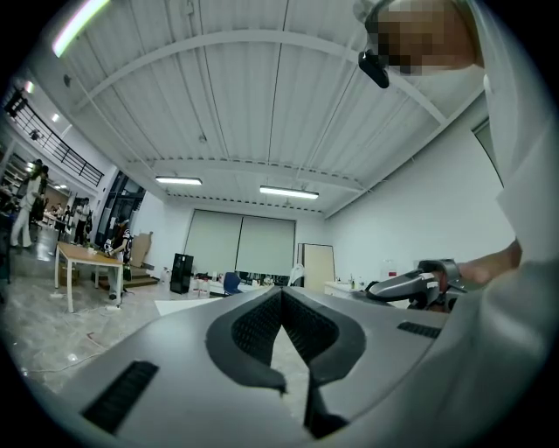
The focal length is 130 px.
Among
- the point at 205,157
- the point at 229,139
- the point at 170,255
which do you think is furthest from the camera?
the point at 170,255

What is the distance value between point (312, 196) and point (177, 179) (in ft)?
9.730

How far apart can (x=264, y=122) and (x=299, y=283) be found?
12.164 ft

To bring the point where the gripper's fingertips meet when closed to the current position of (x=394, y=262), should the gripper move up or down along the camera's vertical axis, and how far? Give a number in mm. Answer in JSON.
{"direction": "down", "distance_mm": 611}

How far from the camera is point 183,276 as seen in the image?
3.034 m

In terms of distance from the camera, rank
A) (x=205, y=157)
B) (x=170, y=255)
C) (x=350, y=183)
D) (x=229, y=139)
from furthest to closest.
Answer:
(x=170, y=255) > (x=350, y=183) > (x=205, y=157) > (x=229, y=139)

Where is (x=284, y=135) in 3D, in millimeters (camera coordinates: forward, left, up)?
(1767, -62, 1313)

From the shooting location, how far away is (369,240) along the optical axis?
2502mm

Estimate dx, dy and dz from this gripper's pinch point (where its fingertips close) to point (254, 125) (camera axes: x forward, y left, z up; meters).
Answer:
(1.512, 0.373, 1.443)

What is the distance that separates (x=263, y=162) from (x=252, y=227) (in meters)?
2.534

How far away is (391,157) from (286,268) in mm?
4013

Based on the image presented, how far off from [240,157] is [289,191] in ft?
3.769

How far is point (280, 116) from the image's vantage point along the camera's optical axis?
1.477 metres

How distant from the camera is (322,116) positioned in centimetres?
140.8

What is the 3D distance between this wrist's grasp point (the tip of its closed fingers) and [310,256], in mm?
3912

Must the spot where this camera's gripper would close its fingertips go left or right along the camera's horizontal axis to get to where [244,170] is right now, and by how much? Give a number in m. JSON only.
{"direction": "left", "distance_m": 0.673}

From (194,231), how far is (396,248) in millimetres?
5450

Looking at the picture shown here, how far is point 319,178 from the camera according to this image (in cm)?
250.7

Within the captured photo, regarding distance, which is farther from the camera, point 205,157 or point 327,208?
point 327,208

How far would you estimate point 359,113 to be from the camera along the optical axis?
4.085ft

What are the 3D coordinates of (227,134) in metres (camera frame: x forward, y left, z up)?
(1.770, 0.827, 1.391)

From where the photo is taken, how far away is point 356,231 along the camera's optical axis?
2947 millimetres

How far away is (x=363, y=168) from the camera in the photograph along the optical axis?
2209mm

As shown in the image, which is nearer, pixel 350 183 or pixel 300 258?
pixel 350 183

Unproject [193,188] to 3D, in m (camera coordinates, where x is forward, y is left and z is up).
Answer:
(3.536, 2.638, 1.042)

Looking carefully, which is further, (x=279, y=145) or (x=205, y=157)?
(x=205, y=157)

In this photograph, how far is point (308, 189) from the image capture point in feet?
10.480
